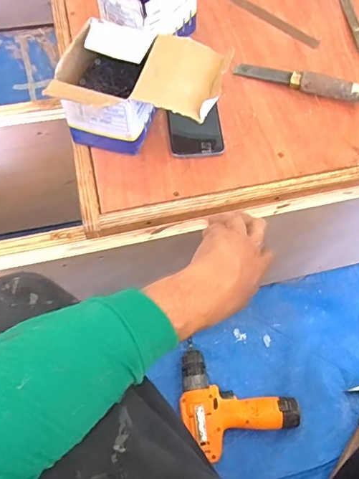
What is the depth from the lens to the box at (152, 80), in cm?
54.0
